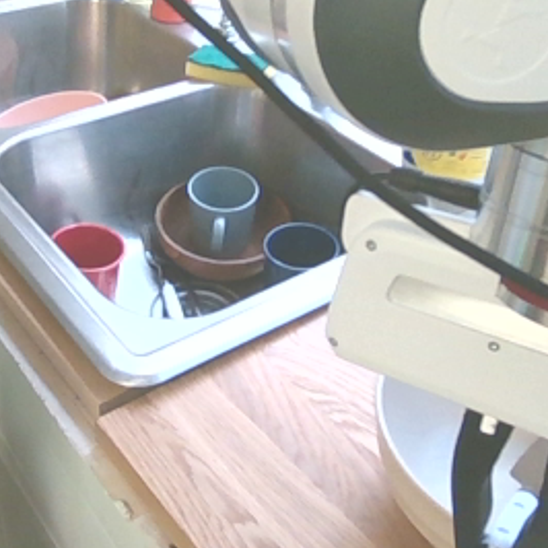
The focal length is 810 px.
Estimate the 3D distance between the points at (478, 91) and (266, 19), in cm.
9.1
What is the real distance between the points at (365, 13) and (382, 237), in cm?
14.9
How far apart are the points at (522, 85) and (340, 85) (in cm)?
5.1
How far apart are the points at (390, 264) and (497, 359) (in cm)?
5.9
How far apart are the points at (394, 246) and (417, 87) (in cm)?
13.4
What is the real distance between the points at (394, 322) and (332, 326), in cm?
3.2
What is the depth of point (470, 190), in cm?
34.4
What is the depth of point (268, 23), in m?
0.295
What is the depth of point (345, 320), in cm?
38.3
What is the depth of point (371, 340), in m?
0.377
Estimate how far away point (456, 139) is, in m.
0.248
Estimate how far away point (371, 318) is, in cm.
37.3
